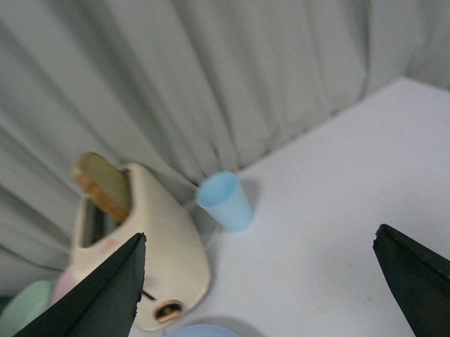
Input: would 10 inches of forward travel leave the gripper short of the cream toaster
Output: no
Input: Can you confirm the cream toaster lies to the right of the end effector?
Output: no
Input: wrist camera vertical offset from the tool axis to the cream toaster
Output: down: 9.4 inches
